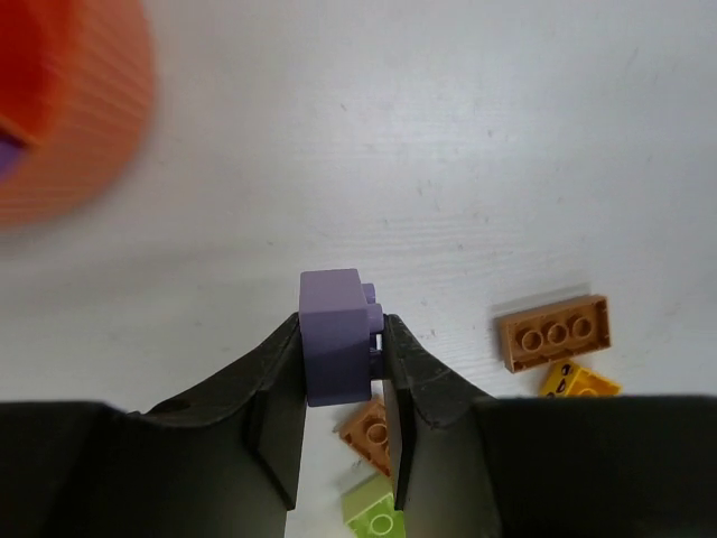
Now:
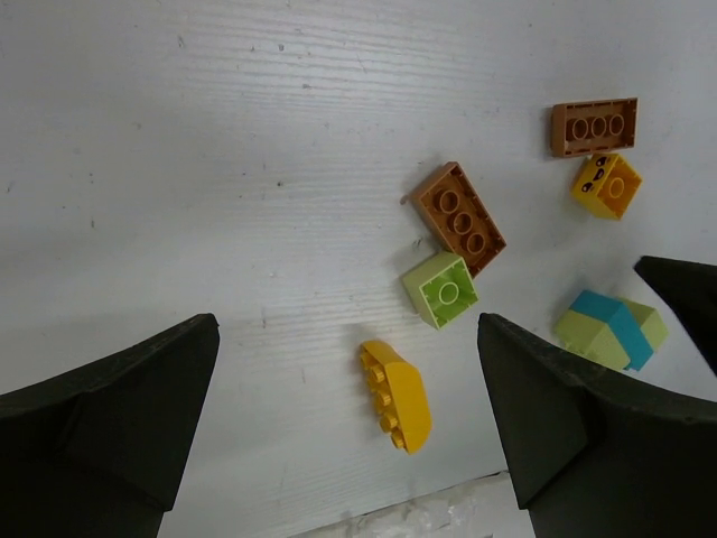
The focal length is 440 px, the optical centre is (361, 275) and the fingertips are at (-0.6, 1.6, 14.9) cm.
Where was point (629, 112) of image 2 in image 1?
[598, 313]
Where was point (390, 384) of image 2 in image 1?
out of view
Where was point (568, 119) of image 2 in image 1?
[514, 331]
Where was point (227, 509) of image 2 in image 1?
out of view
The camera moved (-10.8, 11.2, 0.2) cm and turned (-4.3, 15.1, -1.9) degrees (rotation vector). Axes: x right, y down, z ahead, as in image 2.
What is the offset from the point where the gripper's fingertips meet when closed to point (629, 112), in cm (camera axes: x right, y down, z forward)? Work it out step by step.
In image 1: (598, 313)
Lens distortion: small
Corrected for the turn = (598, 313) rotated by (4.3, -15.1, 1.9) degrees = (463, 283)
Disparity in y = 283 − 112 = 171 px
Pixels from centre = 283 − 275 = 8 px
Depth = (focal length × move down − pixels from centre × move ahead) / disparity = (440 × 11.2 − 8 × 0.2) / 171 = (4928 − 1.6) / 171 = 4926.4 / 171 = 28.8 cm
Right of the camera ≈ 17.8 cm
Down from the camera ≈ -10.8 cm
Offset = (right, down, depth) − fingertips = (17.8, -10.8, 28.8) − (-0.6, 1.6, 14.9) = (18.4, -12.4, 13.9) cm
Between the fingers? no
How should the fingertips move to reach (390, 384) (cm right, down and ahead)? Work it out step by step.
In image 1: out of view, so can't triangulate
Depth ≈ 23.6 cm
Right of the camera = (x − centre x) × depth / focal length = (390 − 361) × 23.6 / 440 = 1.6 cm
Down from the camera = (y − centre y) × depth / focal length = (384 − 275) × 23.6 / 440 = 5.8 cm
Offset = (right, down, depth) − fingertips = (1.6, 5.8, 23.6) − (-0.6, 1.6, 14.9) = (2.2, 4.2, 8.7) cm
Between the fingers? no
